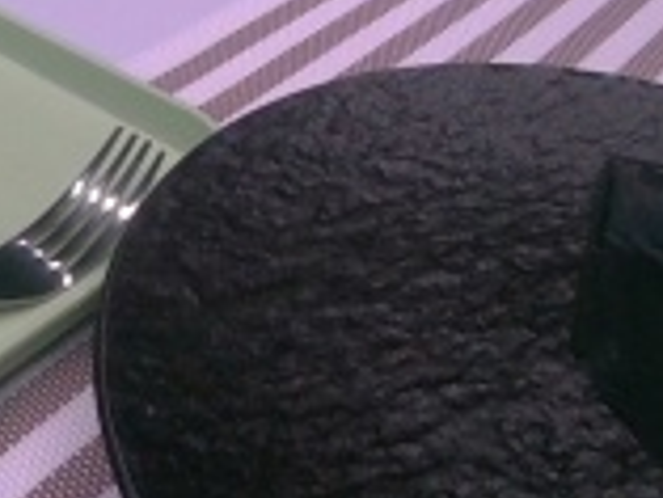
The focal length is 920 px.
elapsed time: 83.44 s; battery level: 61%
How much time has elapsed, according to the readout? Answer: The elapsed time is 83.44 s.
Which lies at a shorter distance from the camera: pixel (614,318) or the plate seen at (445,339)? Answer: pixel (614,318)
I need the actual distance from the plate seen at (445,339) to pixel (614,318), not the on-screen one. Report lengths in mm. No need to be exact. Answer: 129 mm
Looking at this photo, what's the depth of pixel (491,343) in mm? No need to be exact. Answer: 223 mm
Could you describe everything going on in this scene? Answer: A round black plate with a rough, stone-like texture fills most of the view, and a dark, angular object sits at its right edge. To the left, a shiny metal fork rests on a pale green tray or plate. Underneath is a woven-looking surface with light and brownish stripes.
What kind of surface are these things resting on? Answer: They are on a striped, woven-looking mat or cloth.
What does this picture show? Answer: It shows a large textured black plate beside a metal fork lying on a light green tray or plate, all on a striped surface.
